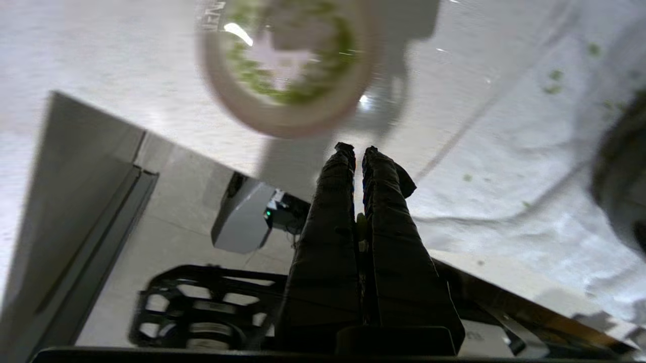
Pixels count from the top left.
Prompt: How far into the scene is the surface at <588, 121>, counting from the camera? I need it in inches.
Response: The surface at <588, 121> appears at a camera distance of 12.7 inches.

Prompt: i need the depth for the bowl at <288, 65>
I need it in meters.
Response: The depth of the bowl at <288, 65> is 0.270 meters.

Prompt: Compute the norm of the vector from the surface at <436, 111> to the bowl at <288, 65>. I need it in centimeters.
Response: A string stretched from the surface at <436, 111> to the bowl at <288, 65> would measure 14.5 centimeters.

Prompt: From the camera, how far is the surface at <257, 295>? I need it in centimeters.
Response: Seen from the camera, the surface at <257, 295> lies at a depth of 36.3 centimeters.

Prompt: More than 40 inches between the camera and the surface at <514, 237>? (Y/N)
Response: N

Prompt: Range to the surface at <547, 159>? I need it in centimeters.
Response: Seen from the camera, the surface at <547, 159> lies at a depth of 34.6 centimeters.

